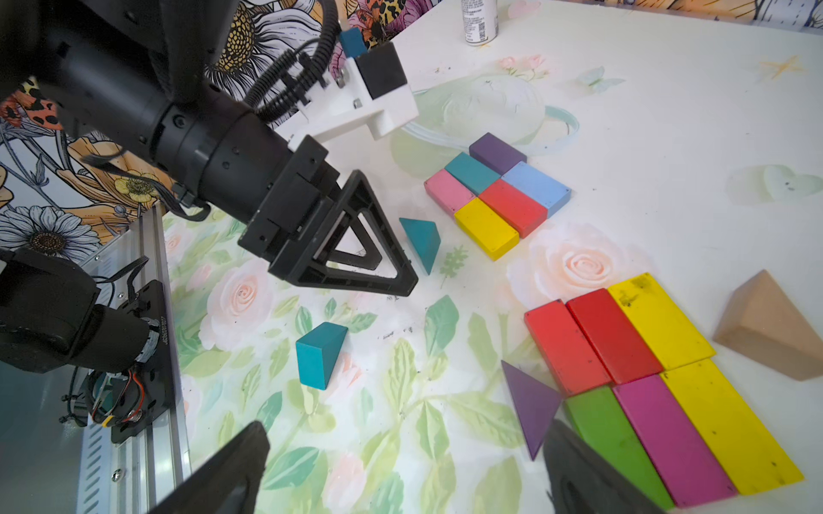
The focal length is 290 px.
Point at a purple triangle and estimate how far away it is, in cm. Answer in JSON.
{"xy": [527, 405], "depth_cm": 18.2}
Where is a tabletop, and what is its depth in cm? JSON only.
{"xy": [668, 133], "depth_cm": 27.5}
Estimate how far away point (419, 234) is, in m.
0.283
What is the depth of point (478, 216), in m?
0.279
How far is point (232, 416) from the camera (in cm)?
28.1
